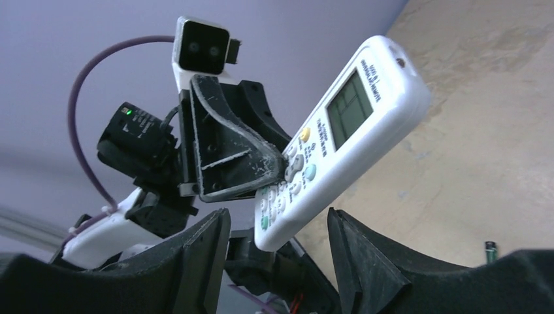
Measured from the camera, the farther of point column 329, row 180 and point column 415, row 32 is point column 415, row 32.
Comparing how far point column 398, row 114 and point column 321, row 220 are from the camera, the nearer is point column 398, row 114.
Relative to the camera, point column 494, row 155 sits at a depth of 35 cm.
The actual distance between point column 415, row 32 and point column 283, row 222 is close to 66 cm.
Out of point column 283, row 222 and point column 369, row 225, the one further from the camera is point column 369, row 225.
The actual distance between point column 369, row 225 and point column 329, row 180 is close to 37 cm.
